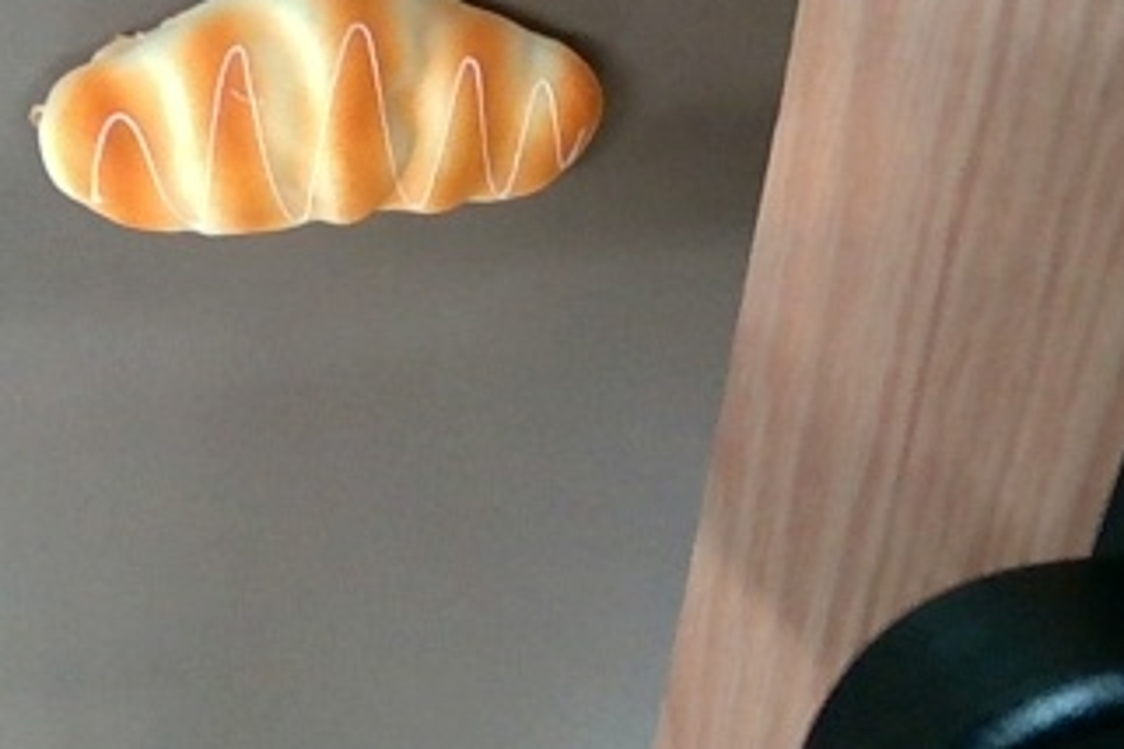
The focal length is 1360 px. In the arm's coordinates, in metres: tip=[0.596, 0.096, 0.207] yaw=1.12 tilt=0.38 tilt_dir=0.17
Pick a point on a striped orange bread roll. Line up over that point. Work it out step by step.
Striped orange bread roll: at (320, 106)
Where the gripper would land: (253, 168)
Gap right in the image: about 0.016 m
Gap up in the image: about 0.015 m
Image right, in the arm's axes = (cos(yaw), sin(yaw)) = (cos(1.12), sin(1.12)) = (0.436, 0.900)
Image up, in the arm's axes = (-sin(yaw), cos(yaw)) = (-0.900, 0.436)
Move = gap right * image right + gap up * image up = 0.016 * (0.436, 0.900) + 0.015 * (-0.900, 0.436) = (-0.007, 0.021) m
New position = tip + move = (0.596, 0.096) + (-0.007, 0.021) = (0.589, 0.117) m
Distance to move = sqrt((-0.007)^2 + 0.021^2) = 0.022 m
Lined up before moving (within 0.02 m)? 0.022 >= 0.02, so no
